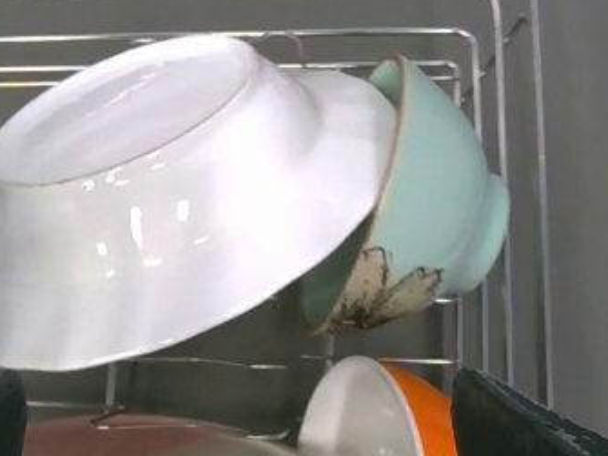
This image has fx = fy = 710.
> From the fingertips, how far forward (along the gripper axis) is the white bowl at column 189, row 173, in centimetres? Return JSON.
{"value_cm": 9.5}
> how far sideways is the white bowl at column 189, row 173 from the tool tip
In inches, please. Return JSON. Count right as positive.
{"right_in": -0.7}
